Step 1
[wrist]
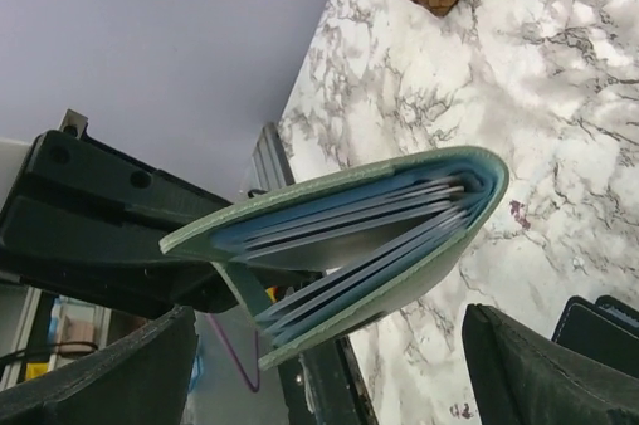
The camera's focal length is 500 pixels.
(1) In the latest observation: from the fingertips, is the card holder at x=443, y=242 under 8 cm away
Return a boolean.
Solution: True
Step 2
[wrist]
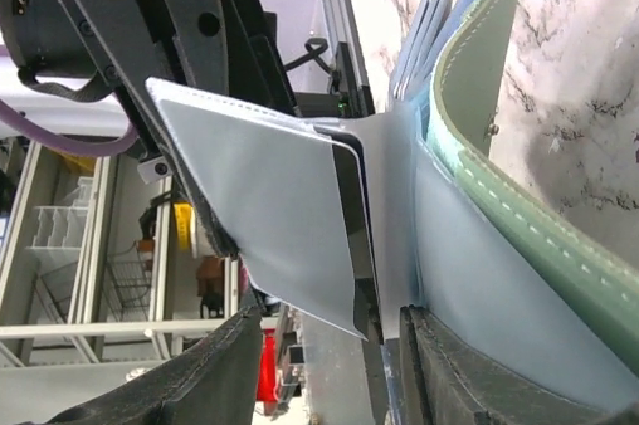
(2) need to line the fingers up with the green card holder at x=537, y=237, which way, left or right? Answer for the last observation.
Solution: right
